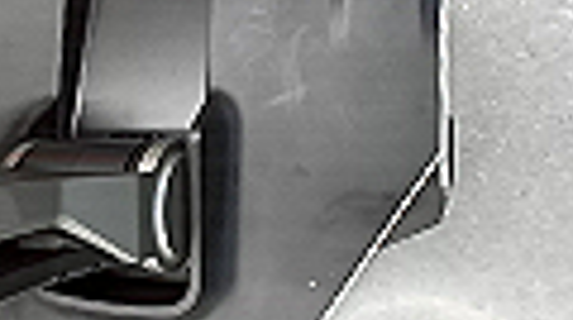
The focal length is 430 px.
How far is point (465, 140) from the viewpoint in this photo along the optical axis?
664 mm

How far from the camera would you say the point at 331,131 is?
40.8 centimetres

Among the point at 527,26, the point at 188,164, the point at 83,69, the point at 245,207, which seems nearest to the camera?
the point at 188,164

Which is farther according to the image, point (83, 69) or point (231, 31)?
point (83, 69)

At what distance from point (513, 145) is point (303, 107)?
1.297 feet

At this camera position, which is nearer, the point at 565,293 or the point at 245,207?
the point at 245,207

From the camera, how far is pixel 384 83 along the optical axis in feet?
1.32

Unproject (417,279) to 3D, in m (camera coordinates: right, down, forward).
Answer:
(0.202, 0.186, 0.689)

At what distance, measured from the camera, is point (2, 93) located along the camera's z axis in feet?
1.62

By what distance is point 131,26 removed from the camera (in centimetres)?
51.0

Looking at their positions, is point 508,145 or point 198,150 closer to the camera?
point 198,150

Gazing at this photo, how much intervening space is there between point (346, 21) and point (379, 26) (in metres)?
0.03

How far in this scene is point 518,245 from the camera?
65.9 centimetres

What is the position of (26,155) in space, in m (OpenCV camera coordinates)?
(-0.233, -0.004, 0.370)

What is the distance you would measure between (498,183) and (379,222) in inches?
14.02

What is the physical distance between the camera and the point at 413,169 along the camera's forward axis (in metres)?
0.39

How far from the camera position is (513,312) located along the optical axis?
2.175 feet

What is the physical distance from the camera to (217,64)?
0.44 metres

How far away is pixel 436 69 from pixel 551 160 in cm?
36.3

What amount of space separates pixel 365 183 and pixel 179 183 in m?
0.17

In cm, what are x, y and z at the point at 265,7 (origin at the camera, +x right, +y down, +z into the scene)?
(-2.2, -15.4, 43.1)

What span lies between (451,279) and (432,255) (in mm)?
44

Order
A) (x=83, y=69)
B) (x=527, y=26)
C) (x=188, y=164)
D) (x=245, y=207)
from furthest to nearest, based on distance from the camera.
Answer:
(x=527, y=26) → (x=83, y=69) → (x=245, y=207) → (x=188, y=164)
